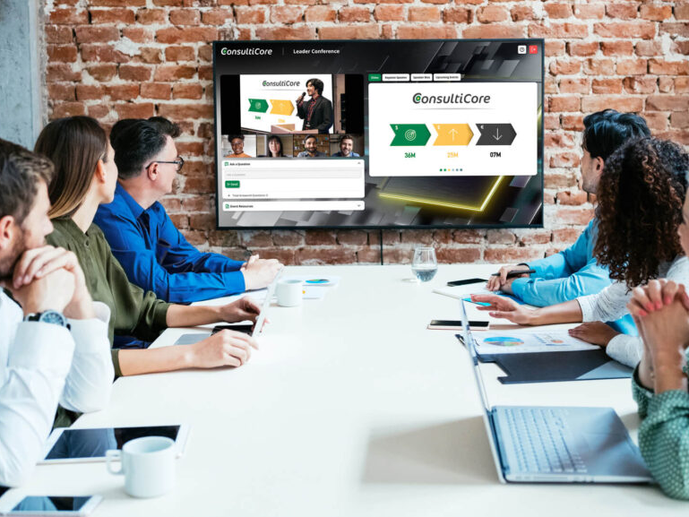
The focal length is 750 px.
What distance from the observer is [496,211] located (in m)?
3.90

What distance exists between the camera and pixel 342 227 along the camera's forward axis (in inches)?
155

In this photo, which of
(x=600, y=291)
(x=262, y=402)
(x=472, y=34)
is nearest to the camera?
(x=262, y=402)

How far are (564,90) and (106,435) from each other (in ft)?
10.6

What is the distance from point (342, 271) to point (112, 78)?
5.91 feet

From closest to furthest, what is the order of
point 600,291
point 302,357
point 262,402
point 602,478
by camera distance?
point 602,478 → point 262,402 → point 302,357 → point 600,291

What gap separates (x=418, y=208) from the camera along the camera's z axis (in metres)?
3.92

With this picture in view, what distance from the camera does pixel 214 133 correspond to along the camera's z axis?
3.89m

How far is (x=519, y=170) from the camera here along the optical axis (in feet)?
12.7

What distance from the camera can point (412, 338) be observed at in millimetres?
1940

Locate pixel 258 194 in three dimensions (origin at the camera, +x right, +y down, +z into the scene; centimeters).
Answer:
(-45, -33, 391)

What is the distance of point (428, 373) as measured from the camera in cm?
163

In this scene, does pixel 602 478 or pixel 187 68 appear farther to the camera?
pixel 187 68

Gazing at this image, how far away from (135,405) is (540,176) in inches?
113

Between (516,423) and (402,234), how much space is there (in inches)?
111

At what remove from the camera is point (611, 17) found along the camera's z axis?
380 cm

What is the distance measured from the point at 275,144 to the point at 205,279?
1.39 metres

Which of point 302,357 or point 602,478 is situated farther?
point 302,357

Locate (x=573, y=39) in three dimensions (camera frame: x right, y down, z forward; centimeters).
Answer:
(118, -113, 382)

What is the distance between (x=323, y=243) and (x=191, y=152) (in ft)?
2.78

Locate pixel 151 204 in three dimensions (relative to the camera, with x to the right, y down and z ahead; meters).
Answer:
(-0.78, -0.22, 3.07)

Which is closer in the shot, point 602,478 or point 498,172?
point 602,478

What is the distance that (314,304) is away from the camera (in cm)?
242
